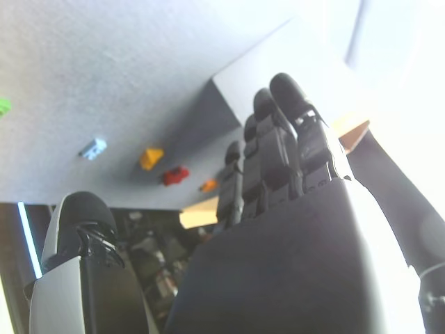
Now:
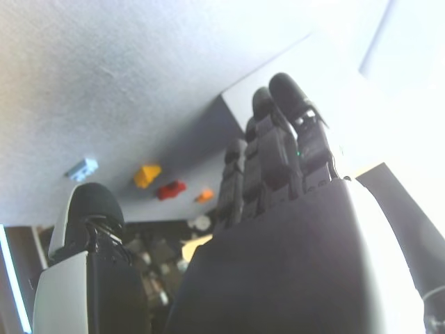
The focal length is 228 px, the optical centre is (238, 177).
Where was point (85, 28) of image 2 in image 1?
[91, 19]
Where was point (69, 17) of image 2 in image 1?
[77, 10]
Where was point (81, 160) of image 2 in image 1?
[91, 140]
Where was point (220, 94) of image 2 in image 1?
[211, 79]
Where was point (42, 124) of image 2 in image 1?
[58, 104]
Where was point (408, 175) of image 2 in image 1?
[402, 155]
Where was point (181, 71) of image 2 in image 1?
[173, 56]
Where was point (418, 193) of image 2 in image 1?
[413, 172]
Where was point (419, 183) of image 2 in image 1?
[413, 162]
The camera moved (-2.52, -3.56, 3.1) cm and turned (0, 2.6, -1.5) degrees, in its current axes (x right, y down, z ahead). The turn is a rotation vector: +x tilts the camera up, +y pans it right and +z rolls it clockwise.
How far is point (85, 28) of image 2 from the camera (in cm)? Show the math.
Same point in image 1: (91, 19)
Lens distortion: small
Without the rotation = (91, 19) rotated by (0, -2.6, 1.5) degrees = (80, 10)
Disparity in y = 10 − 28 = -18 px
Pixels from centre = 10 − 177 = -167 px
Depth = (focal length × move down − pixels from centre × move ahead) ÷ disparity = (228 × (-3.56) − (-167) × 3.1) ÷ (-18) = (-811.68 − (-517.7)) ÷ (-18) = -293.98 ÷ (-18) = 16.3 cm
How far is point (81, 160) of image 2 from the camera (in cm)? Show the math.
Same point in image 1: (91, 140)
Lens distortion: small
Without the rotation = (91, 140) rotated by (0, -2.6, 1.5) degrees = (77, 135)
Disparity in y = 135 − 160 = -25 px
Pixels from centre = 135 − 177 = -42 px
Depth = (focal length × move down − pixels from centre × move ahead) ÷ disparity = (228 × (-3.56) − (-42) × 3.1) ÷ (-25) = (-811.68 − (-130.2)) ÷ (-25) = -681.48 ÷ (-25) = 27.3 cm
